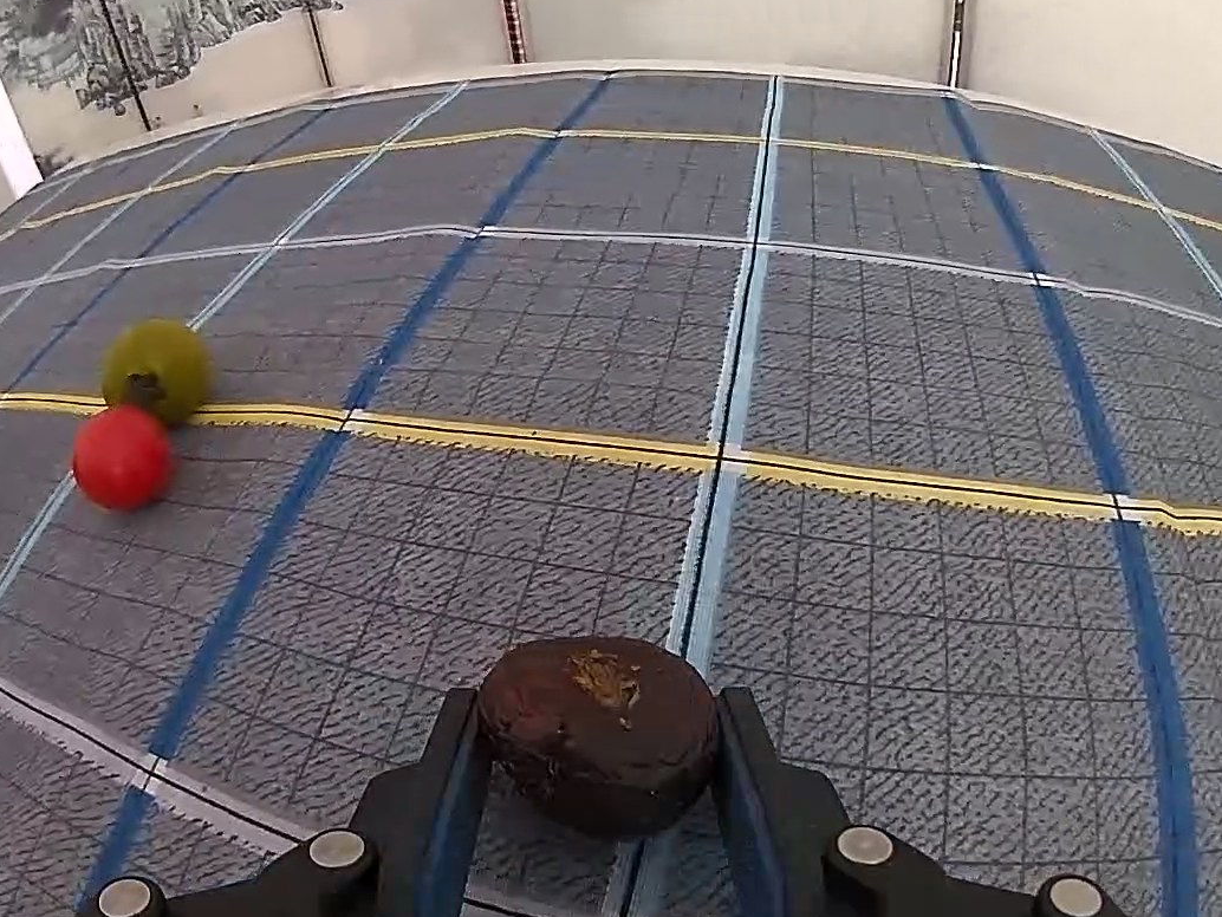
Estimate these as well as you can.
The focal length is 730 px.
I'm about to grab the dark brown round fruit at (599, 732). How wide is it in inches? about 1.4 inches
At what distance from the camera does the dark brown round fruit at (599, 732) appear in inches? about 3.9 inches
